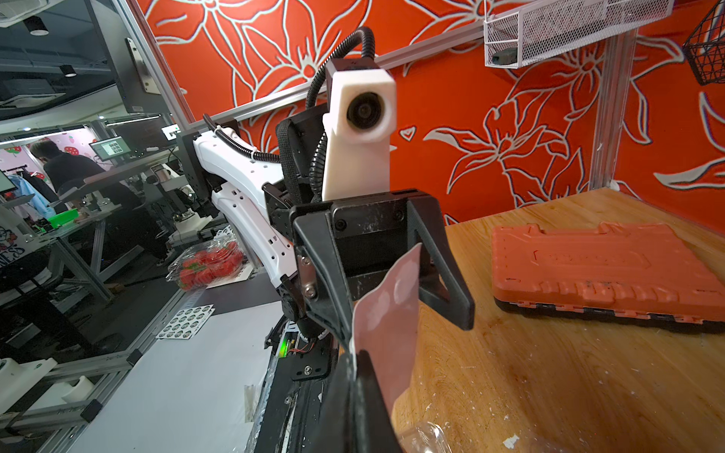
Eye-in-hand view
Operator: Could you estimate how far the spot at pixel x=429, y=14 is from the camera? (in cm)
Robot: 56.4 cm
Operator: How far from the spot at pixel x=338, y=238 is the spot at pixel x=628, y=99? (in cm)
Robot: 82.6 cm
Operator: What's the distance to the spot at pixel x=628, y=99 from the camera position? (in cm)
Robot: 61.2 cm
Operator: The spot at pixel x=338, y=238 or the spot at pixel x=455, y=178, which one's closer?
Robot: the spot at pixel x=338, y=238
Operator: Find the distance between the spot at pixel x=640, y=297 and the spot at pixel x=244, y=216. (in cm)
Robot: 59.2 cm
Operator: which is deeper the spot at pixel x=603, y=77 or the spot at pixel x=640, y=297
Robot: the spot at pixel x=603, y=77
